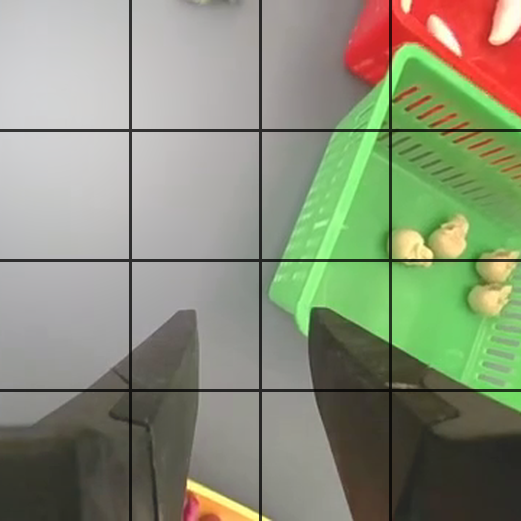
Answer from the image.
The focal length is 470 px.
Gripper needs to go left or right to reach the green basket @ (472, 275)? Right.
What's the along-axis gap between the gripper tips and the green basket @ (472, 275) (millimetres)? 132 mm.
